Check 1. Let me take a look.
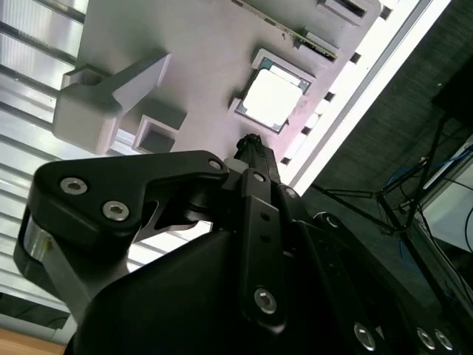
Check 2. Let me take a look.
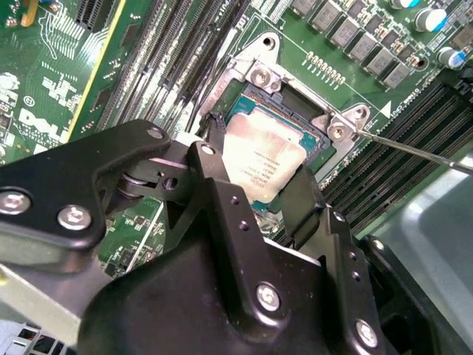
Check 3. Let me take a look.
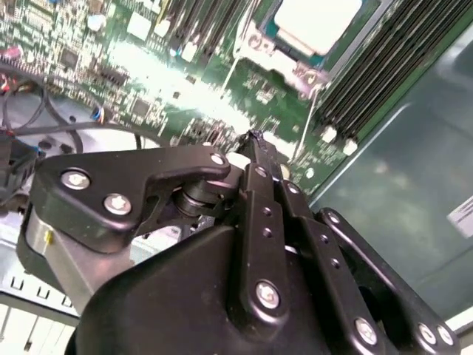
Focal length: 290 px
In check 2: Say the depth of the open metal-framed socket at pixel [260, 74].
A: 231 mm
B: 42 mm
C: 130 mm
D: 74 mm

C

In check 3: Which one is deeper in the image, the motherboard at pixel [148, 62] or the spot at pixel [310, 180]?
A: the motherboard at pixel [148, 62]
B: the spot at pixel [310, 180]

B

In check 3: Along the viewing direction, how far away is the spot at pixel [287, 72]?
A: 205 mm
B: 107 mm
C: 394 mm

A

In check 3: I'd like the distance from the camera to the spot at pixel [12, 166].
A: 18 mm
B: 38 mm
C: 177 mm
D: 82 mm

C

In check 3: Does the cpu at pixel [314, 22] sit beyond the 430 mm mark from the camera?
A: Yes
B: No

B

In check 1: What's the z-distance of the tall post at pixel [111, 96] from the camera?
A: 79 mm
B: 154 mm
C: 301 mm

B

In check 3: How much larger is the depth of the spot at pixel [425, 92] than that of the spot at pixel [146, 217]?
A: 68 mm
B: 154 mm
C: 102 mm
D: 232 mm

C

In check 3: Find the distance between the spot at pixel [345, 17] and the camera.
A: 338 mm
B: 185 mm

B

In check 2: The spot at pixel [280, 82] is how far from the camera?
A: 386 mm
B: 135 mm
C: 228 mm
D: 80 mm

B

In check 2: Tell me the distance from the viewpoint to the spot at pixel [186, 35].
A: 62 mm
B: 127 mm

B

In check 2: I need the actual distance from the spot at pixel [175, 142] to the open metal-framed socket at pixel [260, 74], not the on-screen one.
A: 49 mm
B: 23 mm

A

